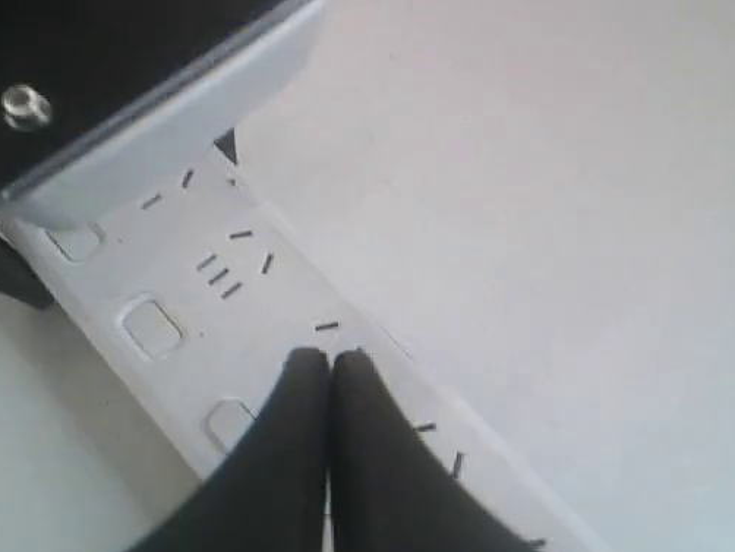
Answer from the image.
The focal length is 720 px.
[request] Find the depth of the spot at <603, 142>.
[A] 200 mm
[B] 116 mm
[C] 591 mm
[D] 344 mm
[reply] [D] 344 mm
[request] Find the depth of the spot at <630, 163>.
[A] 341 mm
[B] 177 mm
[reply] [A] 341 mm
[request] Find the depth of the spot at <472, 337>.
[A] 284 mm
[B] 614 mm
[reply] [A] 284 mm
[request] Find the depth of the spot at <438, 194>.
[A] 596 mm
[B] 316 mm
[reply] [B] 316 mm
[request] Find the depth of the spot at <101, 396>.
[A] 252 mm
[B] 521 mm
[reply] [A] 252 mm
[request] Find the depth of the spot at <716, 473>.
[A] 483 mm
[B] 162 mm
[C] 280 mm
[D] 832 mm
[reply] [C] 280 mm
